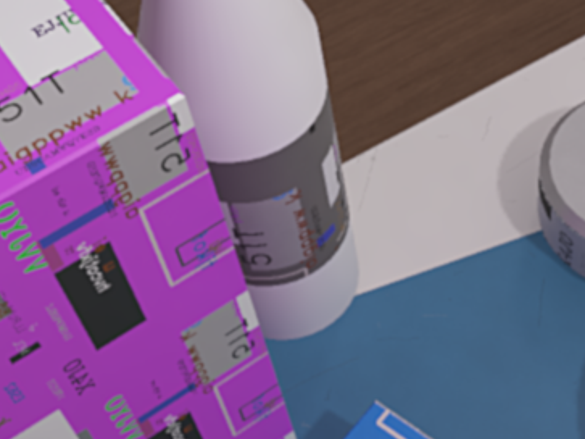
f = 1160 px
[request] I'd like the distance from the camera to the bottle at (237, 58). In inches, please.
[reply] 13.7
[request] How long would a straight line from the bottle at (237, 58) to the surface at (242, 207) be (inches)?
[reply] 2.6
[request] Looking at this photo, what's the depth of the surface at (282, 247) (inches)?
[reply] 16.4
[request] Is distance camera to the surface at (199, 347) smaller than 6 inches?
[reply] no
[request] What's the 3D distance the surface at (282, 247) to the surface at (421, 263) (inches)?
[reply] 3.4
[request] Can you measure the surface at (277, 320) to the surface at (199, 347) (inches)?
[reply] 6.0
